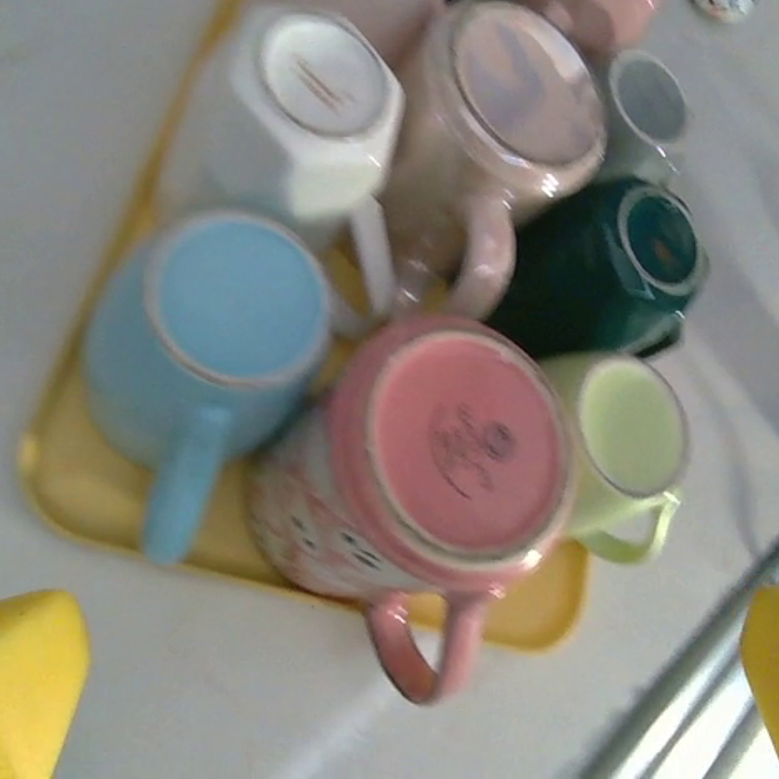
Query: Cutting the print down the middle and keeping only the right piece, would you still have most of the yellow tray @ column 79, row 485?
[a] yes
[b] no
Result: b
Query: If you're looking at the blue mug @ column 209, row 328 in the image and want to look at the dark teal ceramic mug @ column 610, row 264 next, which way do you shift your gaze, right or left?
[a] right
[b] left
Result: a
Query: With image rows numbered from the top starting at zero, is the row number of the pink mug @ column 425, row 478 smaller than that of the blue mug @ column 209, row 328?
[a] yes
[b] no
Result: b
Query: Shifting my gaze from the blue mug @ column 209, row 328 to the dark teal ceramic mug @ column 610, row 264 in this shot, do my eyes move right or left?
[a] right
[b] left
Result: a
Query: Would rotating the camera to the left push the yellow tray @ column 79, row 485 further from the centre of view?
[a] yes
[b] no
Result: b
